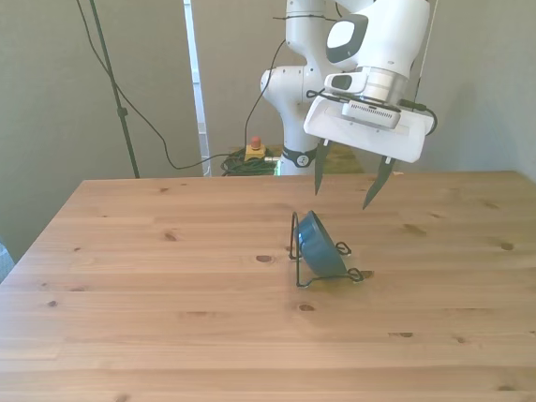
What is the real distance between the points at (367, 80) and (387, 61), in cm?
3.8
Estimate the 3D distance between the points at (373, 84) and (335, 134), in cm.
9.7
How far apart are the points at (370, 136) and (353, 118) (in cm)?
4.1
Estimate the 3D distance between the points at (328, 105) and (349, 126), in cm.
5.1
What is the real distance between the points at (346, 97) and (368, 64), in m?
0.059
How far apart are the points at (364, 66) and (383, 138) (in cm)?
12.0
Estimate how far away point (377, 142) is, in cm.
60.6
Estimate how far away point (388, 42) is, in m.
0.557
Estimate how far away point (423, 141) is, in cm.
58.7
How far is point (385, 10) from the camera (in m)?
0.560
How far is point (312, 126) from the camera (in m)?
0.629
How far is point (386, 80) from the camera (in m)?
0.565
